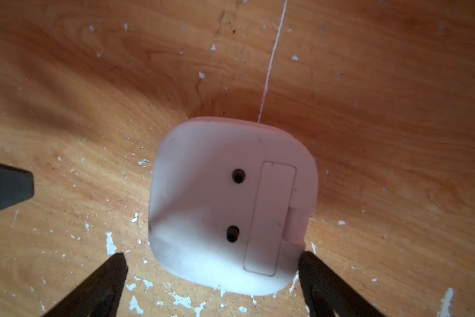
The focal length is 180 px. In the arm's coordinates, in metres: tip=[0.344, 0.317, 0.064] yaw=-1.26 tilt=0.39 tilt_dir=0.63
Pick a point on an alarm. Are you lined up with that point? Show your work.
Alarm: at (226, 205)
Where the gripper would land: (215, 258)
Gap right in the image ≈ 0.005 m
Gap up in the image ≈ 0.028 m
Image right, in the arm's axes = (cos(yaw), sin(yaw)) = (cos(-1.26), sin(-1.26)) = (0.306, -0.952)
Image up, in the arm's axes = (-sin(yaw), cos(yaw)) = (0.952, 0.306)
Move = gap right · image right + gap up · image up = 0.005 · (0.306, -0.952) + 0.028 · (0.952, 0.306) = (0.028, 0.004) m
Goal = tip + move = (0.344, 0.317) + (0.028, 0.004) = (0.372, 0.321) m
Distance to move = √(0.028² + 0.004²) = 0.028 m
Lined up (within 0.02 m)? 0.028 ≥ 0.02, so no
